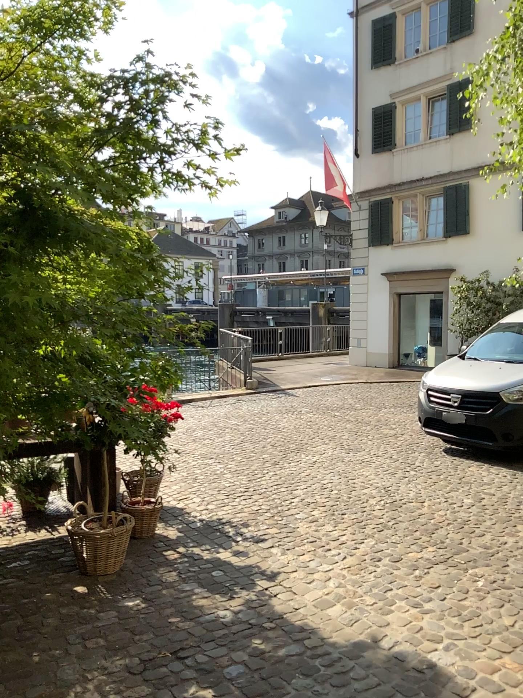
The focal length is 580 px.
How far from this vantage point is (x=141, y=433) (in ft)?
9.18

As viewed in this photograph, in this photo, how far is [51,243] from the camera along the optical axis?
6.53ft

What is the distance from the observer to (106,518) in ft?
12.9

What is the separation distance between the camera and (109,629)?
115 inches

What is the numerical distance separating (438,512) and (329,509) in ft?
2.86

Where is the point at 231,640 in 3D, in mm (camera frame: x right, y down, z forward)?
(-150, 1415, 2789)

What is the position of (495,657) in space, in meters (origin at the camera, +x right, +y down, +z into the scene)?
(1.05, 1.40, 2.62)

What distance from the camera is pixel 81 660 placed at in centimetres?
264

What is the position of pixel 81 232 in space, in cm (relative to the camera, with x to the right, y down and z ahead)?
(-61, -39, 195)

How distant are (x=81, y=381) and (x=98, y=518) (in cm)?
177

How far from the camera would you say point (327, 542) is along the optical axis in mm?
4102

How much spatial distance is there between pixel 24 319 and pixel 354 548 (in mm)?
2766

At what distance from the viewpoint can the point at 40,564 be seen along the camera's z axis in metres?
3.76

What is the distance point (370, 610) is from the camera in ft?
10.1

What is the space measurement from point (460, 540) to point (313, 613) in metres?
1.48

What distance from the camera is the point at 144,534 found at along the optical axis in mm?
4277

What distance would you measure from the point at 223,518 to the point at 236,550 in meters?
0.74
